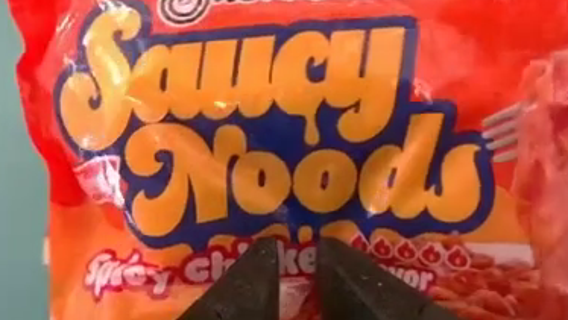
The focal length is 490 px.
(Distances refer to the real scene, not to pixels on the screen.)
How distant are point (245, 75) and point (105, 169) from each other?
0.037 m

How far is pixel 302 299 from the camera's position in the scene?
10.1 cm

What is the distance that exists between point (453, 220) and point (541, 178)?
0.020 m

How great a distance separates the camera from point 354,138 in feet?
0.334

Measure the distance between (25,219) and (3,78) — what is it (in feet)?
0.148

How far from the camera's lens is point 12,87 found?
0.149 metres

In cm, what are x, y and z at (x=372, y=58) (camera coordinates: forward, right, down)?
(10.3, 1.8, -2.1)

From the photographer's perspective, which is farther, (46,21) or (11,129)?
(11,129)

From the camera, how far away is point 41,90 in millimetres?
110

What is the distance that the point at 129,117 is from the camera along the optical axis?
10.3 centimetres

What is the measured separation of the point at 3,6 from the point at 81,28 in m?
0.066

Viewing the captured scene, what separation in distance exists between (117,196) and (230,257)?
0.028 meters

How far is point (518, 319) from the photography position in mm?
98

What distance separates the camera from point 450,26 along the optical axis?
10.5cm

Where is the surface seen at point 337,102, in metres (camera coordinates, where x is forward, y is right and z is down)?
(0.102, 0.011, -0.012)

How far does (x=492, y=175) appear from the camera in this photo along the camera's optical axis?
10.1 centimetres

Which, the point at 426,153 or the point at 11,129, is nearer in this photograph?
the point at 426,153

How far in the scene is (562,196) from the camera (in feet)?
0.334

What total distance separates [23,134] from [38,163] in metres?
0.011

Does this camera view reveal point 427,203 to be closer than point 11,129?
Yes

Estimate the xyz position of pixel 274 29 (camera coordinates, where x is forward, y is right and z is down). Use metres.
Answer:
(0.104, -0.002, -0.027)
